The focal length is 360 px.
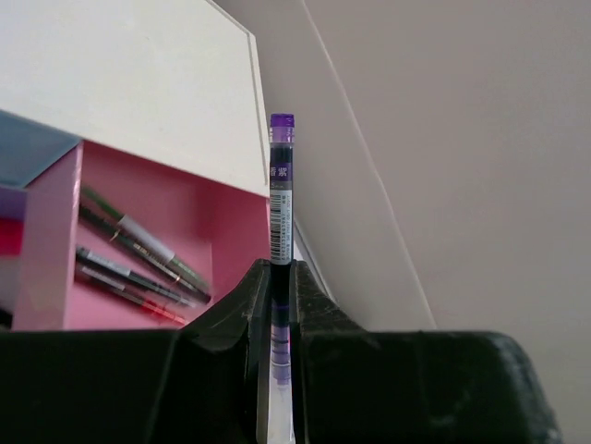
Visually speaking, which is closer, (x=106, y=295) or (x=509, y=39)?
(x=106, y=295)

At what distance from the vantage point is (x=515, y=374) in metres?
0.032

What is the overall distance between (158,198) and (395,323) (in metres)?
0.513

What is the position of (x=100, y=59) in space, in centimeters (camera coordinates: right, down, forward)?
(-10.9, -9.2, 19.6)

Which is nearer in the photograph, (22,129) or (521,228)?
(22,129)

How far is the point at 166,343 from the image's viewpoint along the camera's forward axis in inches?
1.36

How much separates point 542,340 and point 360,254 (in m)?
0.310

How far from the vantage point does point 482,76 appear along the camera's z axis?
0.472 meters

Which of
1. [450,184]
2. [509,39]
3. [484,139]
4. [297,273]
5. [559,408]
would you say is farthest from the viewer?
[559,408]

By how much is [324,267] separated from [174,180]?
424 mm

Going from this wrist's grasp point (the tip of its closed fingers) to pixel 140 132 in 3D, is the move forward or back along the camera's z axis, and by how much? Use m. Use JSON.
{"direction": "forward", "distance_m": 0.056}

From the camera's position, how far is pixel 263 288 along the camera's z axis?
109 mm

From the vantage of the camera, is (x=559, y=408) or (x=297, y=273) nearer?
(x=297, y=273)

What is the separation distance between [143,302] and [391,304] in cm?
49.5

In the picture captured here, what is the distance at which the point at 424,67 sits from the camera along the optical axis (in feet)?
1.637

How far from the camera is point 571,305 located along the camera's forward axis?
51.6 cm

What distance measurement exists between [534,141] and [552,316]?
0.868 feet

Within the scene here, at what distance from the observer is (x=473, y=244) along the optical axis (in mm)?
552

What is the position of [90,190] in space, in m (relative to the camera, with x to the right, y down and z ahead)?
(-0.140, -0.025, 0.242)

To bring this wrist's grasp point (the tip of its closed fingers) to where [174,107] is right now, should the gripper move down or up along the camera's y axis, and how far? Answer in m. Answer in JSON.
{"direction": "up", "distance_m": 0.094}

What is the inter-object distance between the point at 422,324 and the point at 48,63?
2.068 feet

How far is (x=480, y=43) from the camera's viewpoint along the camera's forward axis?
46.0 cm

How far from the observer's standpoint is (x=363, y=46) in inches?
20.66

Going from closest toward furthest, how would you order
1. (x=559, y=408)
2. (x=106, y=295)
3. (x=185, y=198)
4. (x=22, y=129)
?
(x=22, y=129)
(x=106, y=295)
(x=185, y=198)
(x=559, y=408)

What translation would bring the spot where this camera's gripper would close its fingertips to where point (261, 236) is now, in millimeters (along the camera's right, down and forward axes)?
(-24, -9, 144)

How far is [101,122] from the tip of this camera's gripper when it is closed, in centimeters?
12.6

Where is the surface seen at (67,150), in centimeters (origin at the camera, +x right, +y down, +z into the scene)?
(-11.9, -4.0, 18.5)
